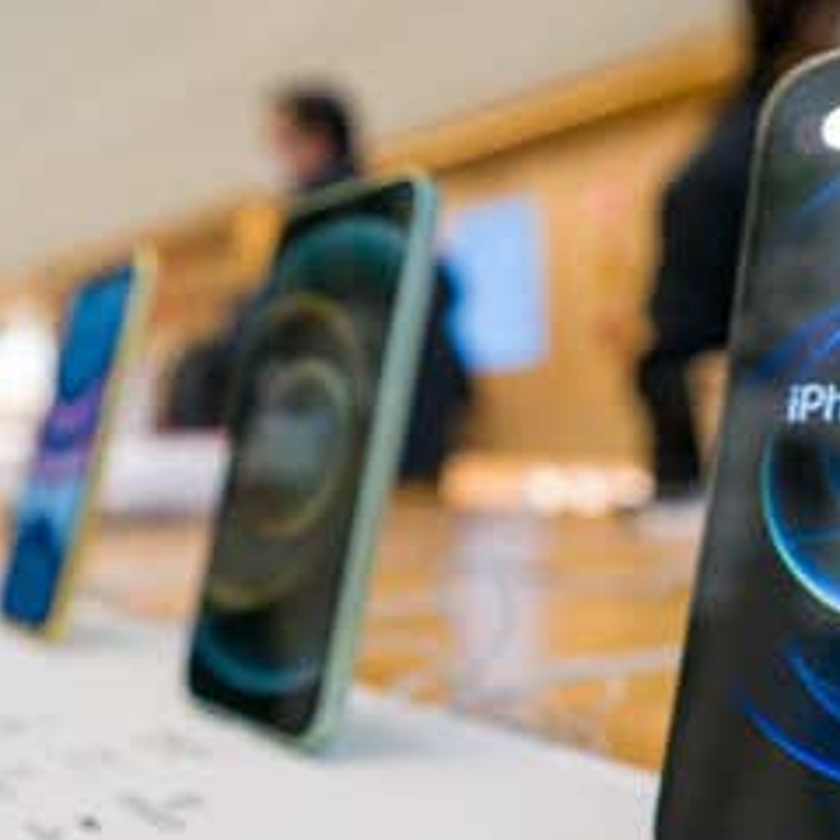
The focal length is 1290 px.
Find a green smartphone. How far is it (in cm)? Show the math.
Position in the image: (316, 456)
Edge pixels: (253, 722), (372, 183)
Apparent span = √((372 − 253)² + (722 − 183)²) = 552 px
Real span ≈ 14.6 cm
Depth = focal length × real span ÷ apparent span = 1290 × 14.6 ÷ 552 = 34.1 cm
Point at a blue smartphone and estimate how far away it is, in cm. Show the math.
Position in the image: (71, 446)
Edge pixels: (26, 628), (120, 267)
Apparent span = √((120 − 26)² + (628 − 267)²) = 373 px
Real span ≈ 13.8 cm
Depth = focal length × real span ÷ apparent span = 1290 × 13.8 ÷ 373 = 47.7 cm
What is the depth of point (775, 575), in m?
0.238
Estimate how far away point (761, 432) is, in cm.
24.9
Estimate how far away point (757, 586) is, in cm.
24.0
